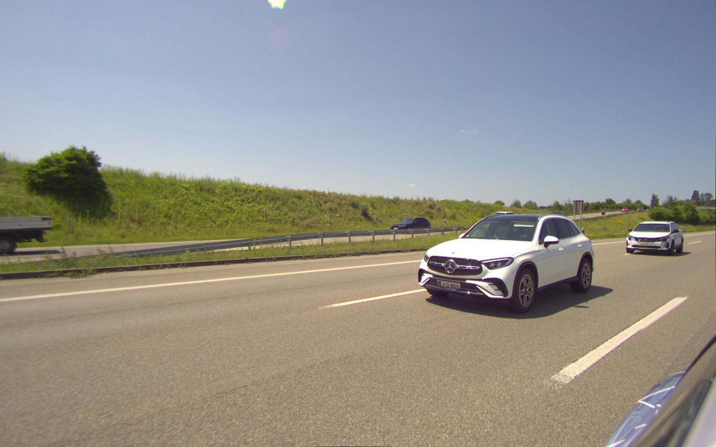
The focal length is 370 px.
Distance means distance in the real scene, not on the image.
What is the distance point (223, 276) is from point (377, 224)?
3045cm

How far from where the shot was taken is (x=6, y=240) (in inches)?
557

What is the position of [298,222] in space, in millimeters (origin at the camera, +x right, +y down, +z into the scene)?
(-4763, 234, 32547)

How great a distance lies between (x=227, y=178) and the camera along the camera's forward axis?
1369 inches

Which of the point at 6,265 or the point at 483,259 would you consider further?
the point at 6,265

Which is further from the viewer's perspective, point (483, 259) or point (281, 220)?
point (281, 220)

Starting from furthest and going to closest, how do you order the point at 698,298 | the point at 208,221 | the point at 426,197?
the point at 426,197 → the point at 208,221 → the point at 698,298

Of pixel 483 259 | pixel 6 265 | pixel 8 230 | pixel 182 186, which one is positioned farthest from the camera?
pixel 182 186

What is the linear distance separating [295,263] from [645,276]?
33.9 ft

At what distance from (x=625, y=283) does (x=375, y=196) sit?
127 ft

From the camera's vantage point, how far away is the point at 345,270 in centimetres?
1104

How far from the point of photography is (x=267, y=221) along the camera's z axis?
30593 mm

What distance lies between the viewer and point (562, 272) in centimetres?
705

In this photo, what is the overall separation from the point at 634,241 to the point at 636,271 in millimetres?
8981

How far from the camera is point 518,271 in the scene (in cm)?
598

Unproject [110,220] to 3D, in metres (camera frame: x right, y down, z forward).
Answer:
(-15.11, 0.09, 23.01)

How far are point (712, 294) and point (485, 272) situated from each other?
5594mm

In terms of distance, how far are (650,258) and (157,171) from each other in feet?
104

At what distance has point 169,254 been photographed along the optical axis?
13846 millimetres

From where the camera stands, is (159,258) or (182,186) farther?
(182,186)

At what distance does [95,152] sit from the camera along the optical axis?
2403 centimetres

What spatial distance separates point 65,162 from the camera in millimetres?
22295

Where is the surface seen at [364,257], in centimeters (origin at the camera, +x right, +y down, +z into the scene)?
(47, 148, 1505)
